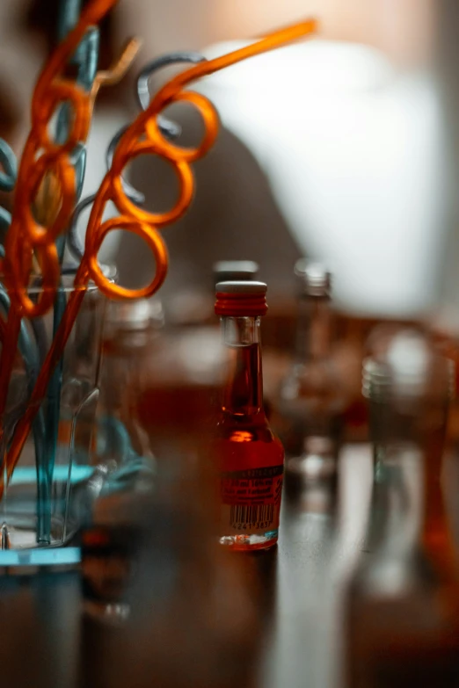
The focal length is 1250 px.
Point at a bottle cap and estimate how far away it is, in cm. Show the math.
Pixel: (241, 299)
Edges: (216, 299), (265, 299)
Span in pixels = 265 - 216 = 49 px
Actual span ≈ 2.1 cm
Depth = focal length × actual span / span in pixels = 1250 × 2.1 / 49 = 53.6 cm
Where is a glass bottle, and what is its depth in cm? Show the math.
Pixel: (247, 426)
Edges: (236, 281), (252, 547)
Span in pixels = √((252 - 236)² + (547 - 281)²) = 266 px
Actual span ≈ 11.9 cm
Depth = focal length × actual span / span in pixels = 1250 × 11.9 / 266 = 55.9 cm
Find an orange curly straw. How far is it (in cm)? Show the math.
Pixel: (141, 217)
Edges: (7, 477), (309, 20)
Span in pixels = √((309 - 7)² + (477 - 20)²) = 548 px
Actual span ≈ 23.6 cm
Depth = focal length × actual span / span in pixels = 1250 × 23.6 / 548 = 53.8 cm
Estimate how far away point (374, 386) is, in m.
0.649
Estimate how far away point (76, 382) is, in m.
0.558
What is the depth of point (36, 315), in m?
0.527
